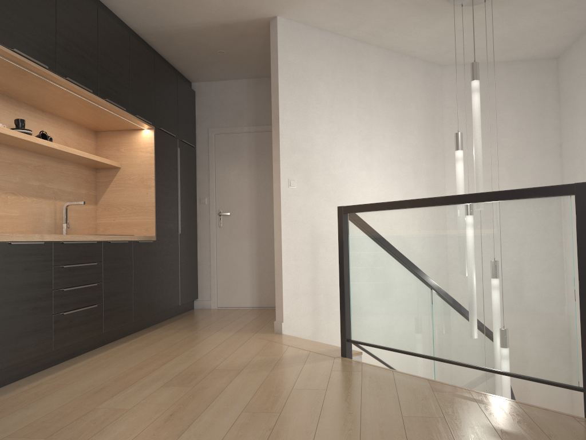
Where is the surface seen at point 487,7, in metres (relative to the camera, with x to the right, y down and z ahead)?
(1.63, -1.78, 4.26)

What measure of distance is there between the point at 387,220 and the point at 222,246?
10.6 ft

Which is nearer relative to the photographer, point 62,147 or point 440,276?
point 440,276

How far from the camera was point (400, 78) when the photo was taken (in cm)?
527

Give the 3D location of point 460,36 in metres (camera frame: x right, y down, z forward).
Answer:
(1.62, -1.76, 4.88)

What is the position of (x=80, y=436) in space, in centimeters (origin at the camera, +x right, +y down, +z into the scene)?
(-87, 88, 207)

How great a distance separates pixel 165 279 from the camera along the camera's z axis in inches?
198

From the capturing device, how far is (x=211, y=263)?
19.6 feet

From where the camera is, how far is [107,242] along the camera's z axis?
3915mm

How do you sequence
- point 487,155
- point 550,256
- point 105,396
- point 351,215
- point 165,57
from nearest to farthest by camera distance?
point 550,256
point 105,396
point 351,215
point 165,57
point 487,155

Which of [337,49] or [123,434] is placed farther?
[337,49]

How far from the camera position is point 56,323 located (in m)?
3.25

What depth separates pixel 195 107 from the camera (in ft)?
19.9

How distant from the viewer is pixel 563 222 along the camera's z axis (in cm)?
226

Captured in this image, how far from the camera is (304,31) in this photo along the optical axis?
4519 mm

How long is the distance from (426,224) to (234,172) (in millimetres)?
3501

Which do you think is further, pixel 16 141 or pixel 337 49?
pixel 337 49

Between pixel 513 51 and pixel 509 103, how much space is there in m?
0.57

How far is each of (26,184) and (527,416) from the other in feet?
12.1

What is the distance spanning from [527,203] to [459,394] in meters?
0.99

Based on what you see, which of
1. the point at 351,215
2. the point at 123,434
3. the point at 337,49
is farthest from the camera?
the point at 337,49

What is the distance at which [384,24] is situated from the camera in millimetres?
4558

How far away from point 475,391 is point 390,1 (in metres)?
3.07
